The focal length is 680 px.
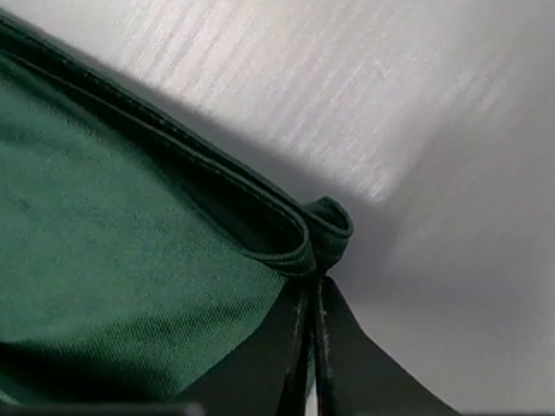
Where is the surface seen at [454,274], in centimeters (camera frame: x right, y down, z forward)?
(3.7, 1.4, 13.9)

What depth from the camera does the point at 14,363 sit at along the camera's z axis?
7.09 inches

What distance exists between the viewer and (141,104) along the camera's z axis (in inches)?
6.15

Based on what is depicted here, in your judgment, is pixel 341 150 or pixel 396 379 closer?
pixel 396 379

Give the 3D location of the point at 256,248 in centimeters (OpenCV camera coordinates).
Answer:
(-0.4, 0.9, 15.3)

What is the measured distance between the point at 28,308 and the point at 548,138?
0.438ft

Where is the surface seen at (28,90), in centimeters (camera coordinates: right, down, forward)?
(-6.0, -2.8, 16.6)

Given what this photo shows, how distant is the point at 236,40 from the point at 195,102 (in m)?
0.02

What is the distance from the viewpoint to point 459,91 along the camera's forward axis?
132 mm

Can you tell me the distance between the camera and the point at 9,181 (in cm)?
17.3

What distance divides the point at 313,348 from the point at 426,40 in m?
0.07

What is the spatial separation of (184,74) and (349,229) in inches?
2.01

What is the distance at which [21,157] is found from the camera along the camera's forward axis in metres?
0.17

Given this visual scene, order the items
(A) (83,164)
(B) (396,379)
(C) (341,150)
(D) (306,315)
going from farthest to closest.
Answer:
(A) (83,164) → (C) (341,150) → (D) (306,315) → (B) (396,379)

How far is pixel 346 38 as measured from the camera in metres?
0.14

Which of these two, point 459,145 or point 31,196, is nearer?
point 459,145

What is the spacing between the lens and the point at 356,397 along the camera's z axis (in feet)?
0.27

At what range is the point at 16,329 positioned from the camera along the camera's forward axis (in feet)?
0.59

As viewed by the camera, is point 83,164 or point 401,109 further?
point 83,164

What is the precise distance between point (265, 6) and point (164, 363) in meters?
0.09

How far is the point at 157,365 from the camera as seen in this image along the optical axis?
0.17 m

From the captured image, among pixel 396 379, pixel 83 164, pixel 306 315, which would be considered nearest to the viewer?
pixel 396 379

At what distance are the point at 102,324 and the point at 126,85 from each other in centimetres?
5.9
